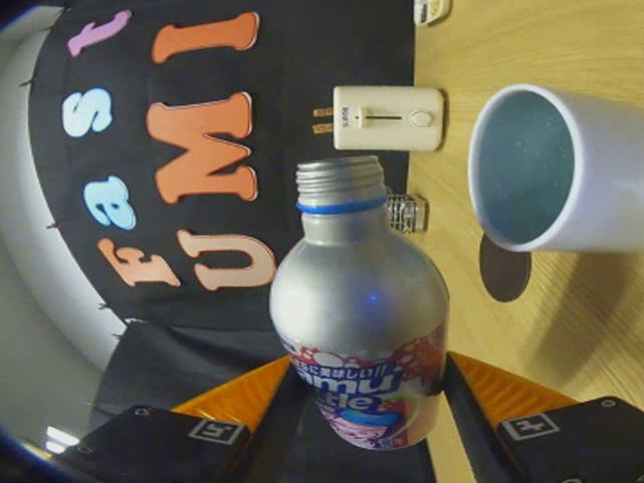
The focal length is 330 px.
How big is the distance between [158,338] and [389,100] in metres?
1.572

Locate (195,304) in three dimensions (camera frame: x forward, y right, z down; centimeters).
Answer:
(130.9, -54.5, 30.4)

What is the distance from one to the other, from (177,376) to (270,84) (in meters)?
1.386

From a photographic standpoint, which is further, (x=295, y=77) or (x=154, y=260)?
(x=154, y=260)

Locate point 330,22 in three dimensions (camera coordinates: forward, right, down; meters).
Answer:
(0.608, -0.001, -0.589)

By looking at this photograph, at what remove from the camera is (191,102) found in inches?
29.40

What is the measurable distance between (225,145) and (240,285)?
0.625 meters

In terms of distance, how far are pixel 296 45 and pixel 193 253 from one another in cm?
83.5

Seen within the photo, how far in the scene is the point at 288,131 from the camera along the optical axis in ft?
2.648

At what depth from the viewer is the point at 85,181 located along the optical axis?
2.961ft

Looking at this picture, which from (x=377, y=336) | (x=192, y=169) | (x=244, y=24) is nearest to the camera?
(x=377, y=336)

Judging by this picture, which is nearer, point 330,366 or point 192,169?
point 330,366

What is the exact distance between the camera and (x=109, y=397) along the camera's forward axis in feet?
3.830

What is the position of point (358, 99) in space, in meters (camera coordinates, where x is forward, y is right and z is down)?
(0.426, 0.046, -0.231)

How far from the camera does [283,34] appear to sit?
631 mm

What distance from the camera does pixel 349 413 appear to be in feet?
0.370

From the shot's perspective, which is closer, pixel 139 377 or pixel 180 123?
pixel 180 123

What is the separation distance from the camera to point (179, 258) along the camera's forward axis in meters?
1.130

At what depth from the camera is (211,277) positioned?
3.926ft

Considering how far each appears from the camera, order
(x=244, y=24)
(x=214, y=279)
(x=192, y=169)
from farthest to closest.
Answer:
(x=214, y=279), (x=192, y=169), (x=244, y=24)

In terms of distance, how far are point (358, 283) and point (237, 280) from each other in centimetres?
116.7

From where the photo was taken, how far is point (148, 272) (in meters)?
1.185

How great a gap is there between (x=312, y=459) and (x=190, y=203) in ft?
3.559
